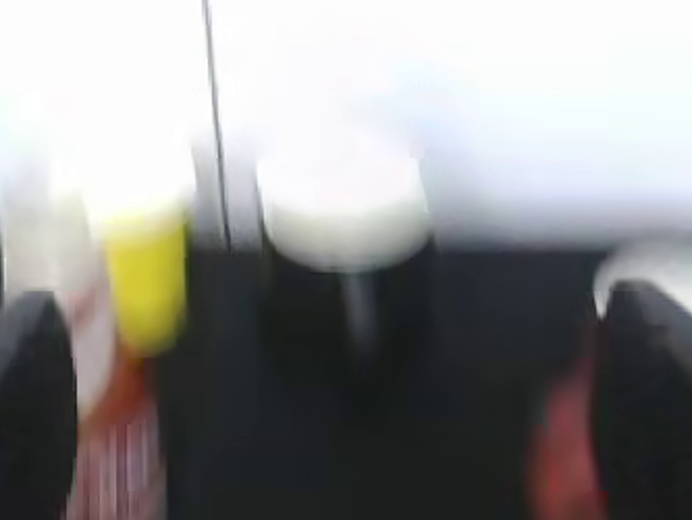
Find the distance between the spot at (460,358) and the camera.
(a) 1171 millimeters
(b) 573 millimeters
b
From where this photo was taken, how far away is the spot at (443,38)?
(a) 2640 millimeters
(b) 1266 millimeters
(c) 607 millimeters
c
Quick one: depth of the spot at (227,371)?
(a) 577 millimeters
(b) 290 millimeters
a
What's the depth of the spot at (526,504) in this frame?
(a) 743 millimeters
(b) 491 millimeters
b
Depth of the spot at (639,454) from the viewer?
(a) 112 millimeters
(b) 173 millimeters
a
depth of the spot at (173,28)
(a) 138 millimeters
(b) 611 millimeters
(c) 372 millimeters
(d) 227 millimeters
b
What depth does the camera see the spot at (210,456) at?
(a) 344 millimeters
(b) 526 millimeters
b
